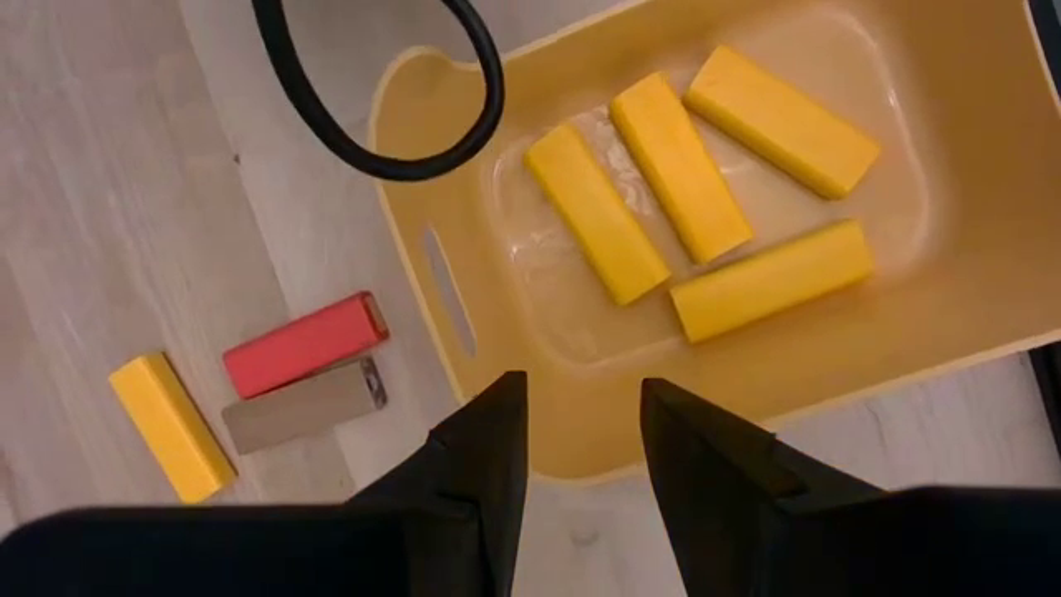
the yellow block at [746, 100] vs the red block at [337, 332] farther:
The red block.
